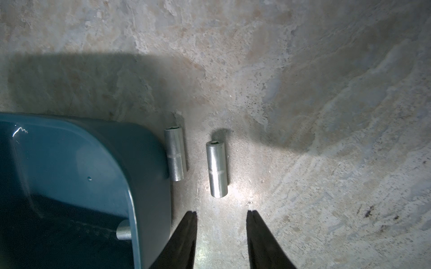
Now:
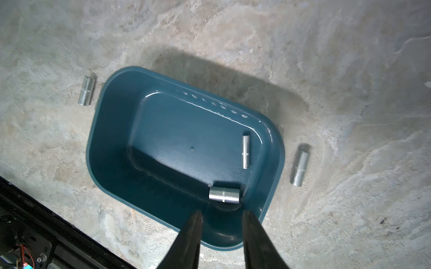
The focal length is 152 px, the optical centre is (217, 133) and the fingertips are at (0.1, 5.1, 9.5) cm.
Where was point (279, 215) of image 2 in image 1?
[218, 235]
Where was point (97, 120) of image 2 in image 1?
out of view
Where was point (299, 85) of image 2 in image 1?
[180, 40]
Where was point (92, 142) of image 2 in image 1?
out of view
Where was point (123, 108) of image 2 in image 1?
out of view
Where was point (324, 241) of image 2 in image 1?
[288, 256]
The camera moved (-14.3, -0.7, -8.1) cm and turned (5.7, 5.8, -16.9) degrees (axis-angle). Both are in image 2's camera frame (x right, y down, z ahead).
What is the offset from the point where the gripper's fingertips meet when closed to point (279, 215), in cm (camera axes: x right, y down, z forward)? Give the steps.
In image 1: (218, 235)
Lens distortion: small
Corrected for the turn = (218, 235) rotated by (-5.7, -5.8, 16.9) degrees = (167, 253)
Shift in x = 167 - 279 = -112 px
Pixels from centre = 167 - 217 = -50 px
Depth = (focal length * move right - pixels from centre * move ahead) / shift = (152 * (-14.3) - (-50) * (-8.1)) / (-112) = (-2173.6 - 405) / (-112) = -2578.6 / (-112) = 23.0 cm
Right of the camera ~ 9.4 cm
Down from the camera ~ 11.8 cm
From the fingertips = (right, down, depth) - fingertips = (9.4, 11.8, 23.0) - (0.1, 5.1, 9.5) = (9.3, 6.7, 13.5) cm
Between the fingers? no
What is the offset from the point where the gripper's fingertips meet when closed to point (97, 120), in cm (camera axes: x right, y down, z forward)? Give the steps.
In image 1: out of view, so can't triangulate
Depth ~ 20.6 cm
Right of the camera ~ -16.4 cm
Down from the camera ~ -1.6 cm
From the fingertips = (right, down, depth) - fingertips = (-16.4, -1.6, 20.6) - (0.1, 5.1, 9.5) = (-16.5, -6.7, 11.1) cm
Between the fingers? no
